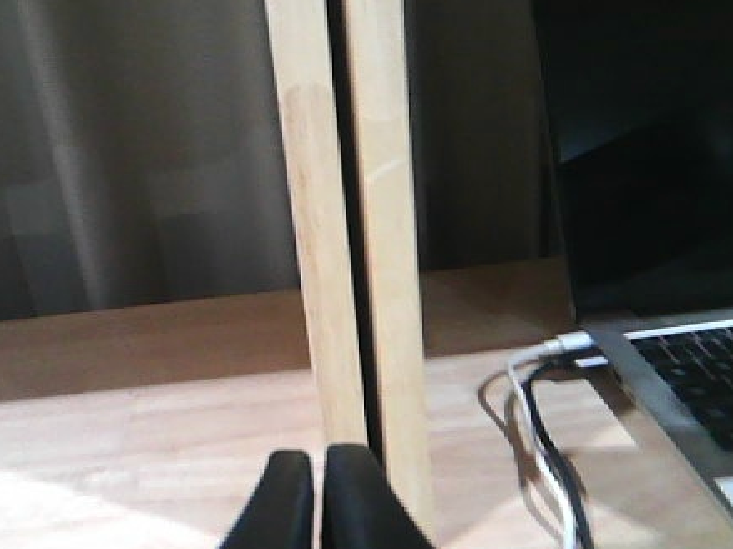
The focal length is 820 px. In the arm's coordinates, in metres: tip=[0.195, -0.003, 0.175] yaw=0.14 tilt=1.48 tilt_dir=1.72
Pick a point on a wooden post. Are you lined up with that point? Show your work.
Wooden post: at (338, 184)
Where the gripper would land if lowered straight down: below the picture
Error right in the picture ≈ 0.007 m
Error up in the picture ≈ 0.167 m
Picture right, in the arm's axes = (cos(yaw), sin(yaw)) = (cos(0.14), sin(0.14)) = (0.990, 0.140)
Picture up, in the arm's axes = (-sin(yaw), cos(yaw)) = (-0.140, 0.990)
Move = error right · picture right + error up · picture up = 0.007 · (0.990, 0.140) + 0.167 · (-0.140, 0.990) = (-0.016, 0.166) m
New position = tip + move = (0.195, -0.003) + (-0.016, 0.166) = (0.179, 0.163) m
Length of the move = √((-0.016)² + 0.166²) = 0.167 m
Lined up (within 0.02 m)? 0.167 ≥ 0.02, so no
